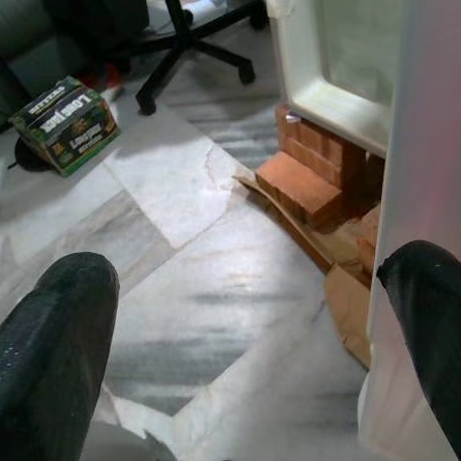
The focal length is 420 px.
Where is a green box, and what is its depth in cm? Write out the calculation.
Location: (66, 115)
Endpoints: (41, 94), (91, 158)
Size in pixels = sqrt((91 - 41)^2 + (158 - 94)^2) = 81 px
Actual size ≈ 24.5 cm
Distance from the camera = focal length * actual size / size in pixels = 420 * 24.5 / 81 = 127.0 cm
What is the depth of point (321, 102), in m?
0.841
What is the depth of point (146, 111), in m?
1.364
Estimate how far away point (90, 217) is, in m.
1.169
